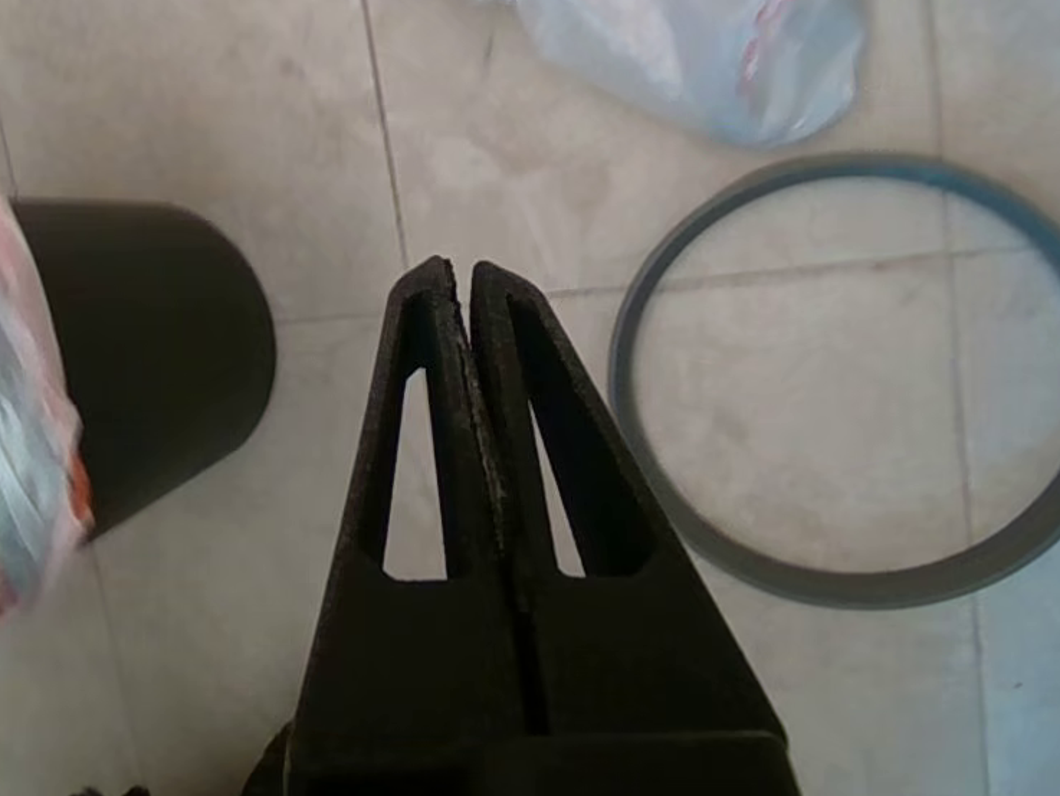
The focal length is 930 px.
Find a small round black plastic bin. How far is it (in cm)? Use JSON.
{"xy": [156, 300], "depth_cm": 51.2}
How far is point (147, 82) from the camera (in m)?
0.627
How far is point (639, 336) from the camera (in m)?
0.545
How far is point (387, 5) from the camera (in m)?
0.554
